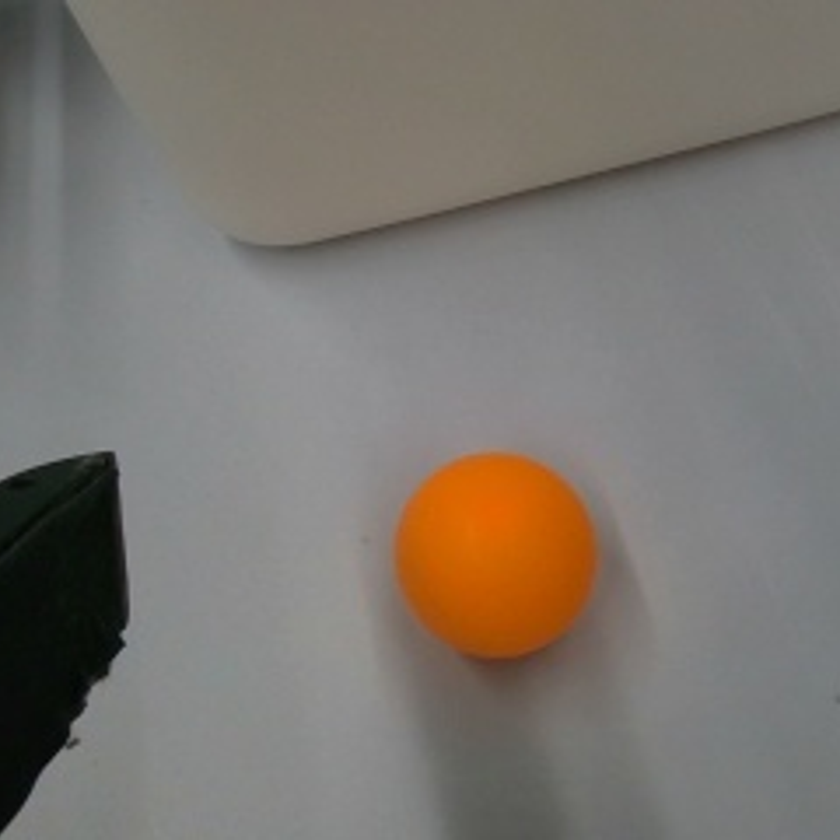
Input: Quick check: how far is the bin at pixel (519, 85) from the ball at pixel (491, 558)?
Output: Around 11.1 cm
Input: Give the depth of the ball at pixel (491, 558) relative to the camera.
Output: Around 13.7 cm
Input: Determine whether the ball at pixel (491, 558) is narrower than 8 cm. Yes or no?
Output: Yes
Input: Say the depth of the worktop at pixel (768, 351).
Output: Around 19.1 cm
Input: From this vantage point, how far off is the bin at pixel (519, 85)?
Output: Around 17.7 cm
